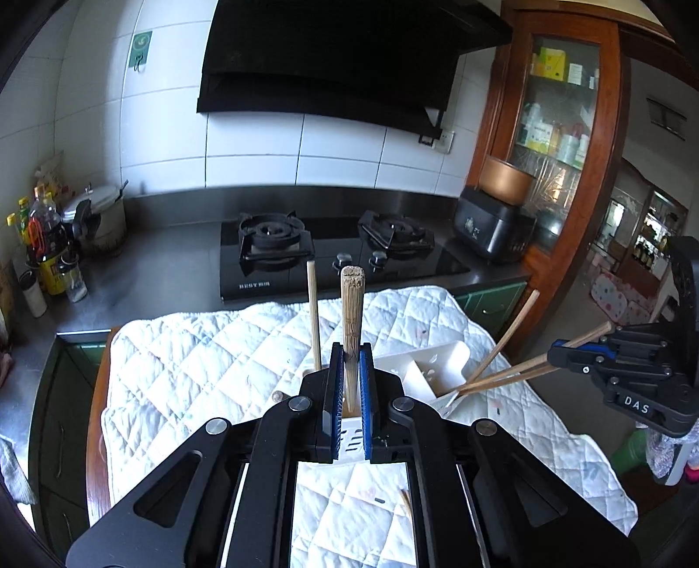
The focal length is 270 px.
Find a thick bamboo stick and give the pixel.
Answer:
(353, 315)

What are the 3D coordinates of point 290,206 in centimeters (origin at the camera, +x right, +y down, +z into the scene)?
(-23.1, -28.0, 95.2)

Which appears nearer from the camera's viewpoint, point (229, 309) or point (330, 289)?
point (229, 309)

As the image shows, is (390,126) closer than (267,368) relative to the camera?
No

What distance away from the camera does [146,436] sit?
238 millimetres

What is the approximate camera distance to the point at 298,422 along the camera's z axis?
0.07 meters

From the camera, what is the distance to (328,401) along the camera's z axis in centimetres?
8.2

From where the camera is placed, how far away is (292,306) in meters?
0.54

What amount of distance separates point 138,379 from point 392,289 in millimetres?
564

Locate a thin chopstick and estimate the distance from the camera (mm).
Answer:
[313,315], 222 mm

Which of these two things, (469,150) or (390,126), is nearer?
(390,126)

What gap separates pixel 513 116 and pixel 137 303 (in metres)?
1.56

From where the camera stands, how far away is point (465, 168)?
119.3 cm

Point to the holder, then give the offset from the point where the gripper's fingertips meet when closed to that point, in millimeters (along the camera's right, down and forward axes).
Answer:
(432, 372), offset (103, 81, 194)

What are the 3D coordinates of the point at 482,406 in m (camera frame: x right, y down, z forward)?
(0.221, 0.211, 0.388)

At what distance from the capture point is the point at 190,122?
0.64 meters

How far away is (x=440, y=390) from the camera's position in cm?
32.1

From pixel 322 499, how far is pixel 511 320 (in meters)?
1.14

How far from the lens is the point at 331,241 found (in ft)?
2.79

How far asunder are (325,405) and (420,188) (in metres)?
1.22

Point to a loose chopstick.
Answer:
(406, 502)
